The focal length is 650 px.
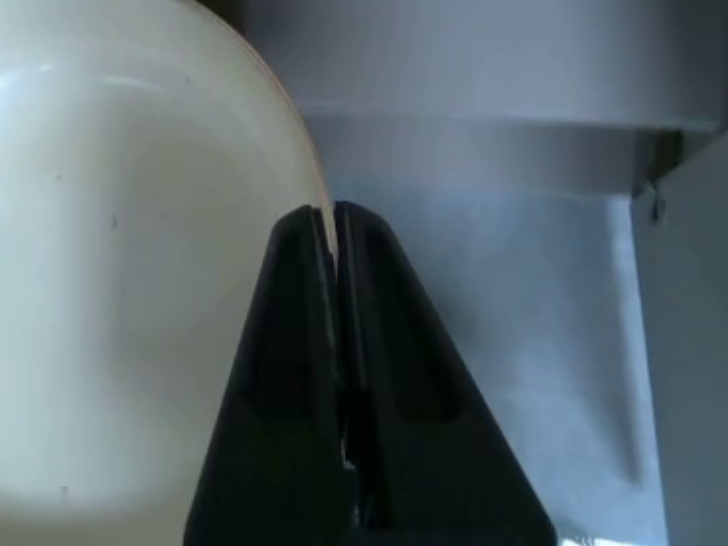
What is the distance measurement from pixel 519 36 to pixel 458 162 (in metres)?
0.245

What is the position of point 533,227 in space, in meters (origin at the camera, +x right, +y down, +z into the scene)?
(0.238, -0.066, 0.962)

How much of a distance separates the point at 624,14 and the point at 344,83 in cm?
21.3

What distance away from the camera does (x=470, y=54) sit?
0.510 meters

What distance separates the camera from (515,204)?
3.154ft

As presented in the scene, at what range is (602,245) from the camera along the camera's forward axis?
95.1 centimetres

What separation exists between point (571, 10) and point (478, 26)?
0.223 ft

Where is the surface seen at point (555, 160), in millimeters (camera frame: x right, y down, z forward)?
(204, -123, 726)

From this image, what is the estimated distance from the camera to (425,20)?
1.703 ft

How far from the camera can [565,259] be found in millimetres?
958

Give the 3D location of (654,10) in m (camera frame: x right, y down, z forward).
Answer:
(0.210, -0.193, 0.492)

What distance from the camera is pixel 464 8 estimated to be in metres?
0.515

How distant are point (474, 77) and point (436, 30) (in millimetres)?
51

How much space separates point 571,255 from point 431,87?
51.8 cm

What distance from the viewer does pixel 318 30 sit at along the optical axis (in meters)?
0.531

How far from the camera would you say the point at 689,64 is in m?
0.482

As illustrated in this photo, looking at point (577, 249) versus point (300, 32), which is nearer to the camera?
point (300, 32)

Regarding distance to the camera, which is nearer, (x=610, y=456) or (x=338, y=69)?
(x=338, y=69)

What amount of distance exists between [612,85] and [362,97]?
0.185 metres

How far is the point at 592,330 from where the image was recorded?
3.132ft

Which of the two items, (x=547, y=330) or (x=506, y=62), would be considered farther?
(x=547, y=330)
